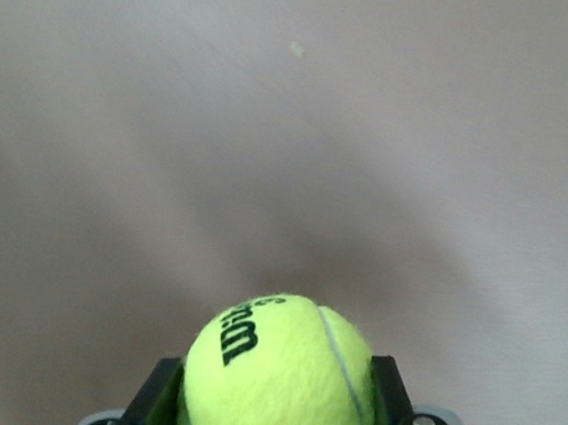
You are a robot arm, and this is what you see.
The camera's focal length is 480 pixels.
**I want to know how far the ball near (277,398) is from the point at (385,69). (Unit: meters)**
It's about 0.198 metres.

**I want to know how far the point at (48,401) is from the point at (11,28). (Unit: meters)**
It's about 0.250 metres.

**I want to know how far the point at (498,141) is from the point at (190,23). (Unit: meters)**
It's about 0.198 metres.

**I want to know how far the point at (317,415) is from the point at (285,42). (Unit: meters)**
It's about 0.219 metres.

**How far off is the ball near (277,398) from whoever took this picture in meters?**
Around 0.128 metres.

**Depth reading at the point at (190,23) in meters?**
About 0.303 metres from the camera.

